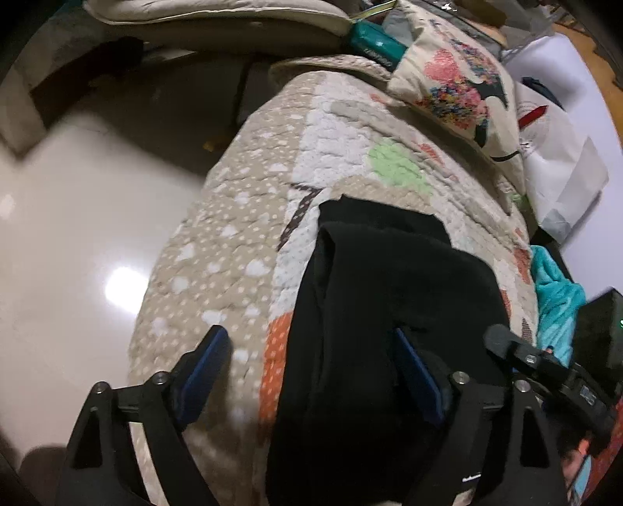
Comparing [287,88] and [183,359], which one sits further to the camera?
[287,88]

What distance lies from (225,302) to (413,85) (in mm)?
377

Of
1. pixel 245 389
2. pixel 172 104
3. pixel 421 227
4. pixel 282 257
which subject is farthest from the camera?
pixel 172 104

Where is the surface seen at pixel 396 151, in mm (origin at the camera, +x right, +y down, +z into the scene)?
(102, -133, 254)

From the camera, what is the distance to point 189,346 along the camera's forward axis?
12.1 cm

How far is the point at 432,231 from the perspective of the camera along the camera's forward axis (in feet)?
0.580

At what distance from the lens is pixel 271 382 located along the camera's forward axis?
116mm

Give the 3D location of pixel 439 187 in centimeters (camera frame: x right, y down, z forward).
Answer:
(16.8, -9.8, 27.3)

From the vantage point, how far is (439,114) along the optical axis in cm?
28.8

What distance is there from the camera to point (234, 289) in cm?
13.8

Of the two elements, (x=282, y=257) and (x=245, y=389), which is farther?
(x=282, y=257)

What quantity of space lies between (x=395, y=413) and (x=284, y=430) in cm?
5.3

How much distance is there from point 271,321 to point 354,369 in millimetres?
56

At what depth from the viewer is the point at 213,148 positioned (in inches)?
19.69

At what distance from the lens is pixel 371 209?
161mm

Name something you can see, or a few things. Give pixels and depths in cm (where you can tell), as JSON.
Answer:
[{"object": "heart-patterned quilt", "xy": [241, 249], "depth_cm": 15.1}, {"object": "black pants", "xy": [389, 311], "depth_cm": 11.3}, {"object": "white bag", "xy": [561, 164]}, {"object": "printed pillow", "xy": [460, 90], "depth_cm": 25.4}, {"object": "teal blanket", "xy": [557, 308]}]

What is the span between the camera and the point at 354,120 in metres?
0.247

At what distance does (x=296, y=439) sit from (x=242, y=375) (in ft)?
0.150
